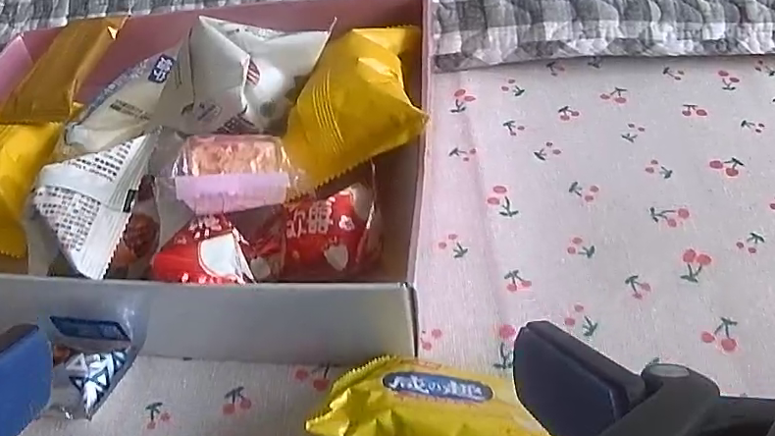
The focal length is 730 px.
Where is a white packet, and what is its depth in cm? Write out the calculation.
Pixel: (83, 198)
Endpoints: (37, 178), (131, 210)
Apparent size = √((131 - 37)² + (210 - 178)²) = 99 px
Real size ≈ 4.1 cm
Distance from the camera = focal length × real size / apparent size = 730 × 4.1 / 99 = 30.2 cm
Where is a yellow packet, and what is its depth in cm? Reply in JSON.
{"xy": [433, 420], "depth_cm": 18.9}
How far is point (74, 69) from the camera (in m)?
0.37
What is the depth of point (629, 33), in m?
0.36
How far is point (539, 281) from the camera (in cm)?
27.1
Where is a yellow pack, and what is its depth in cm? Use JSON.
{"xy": [350, 115], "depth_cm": 28.5}
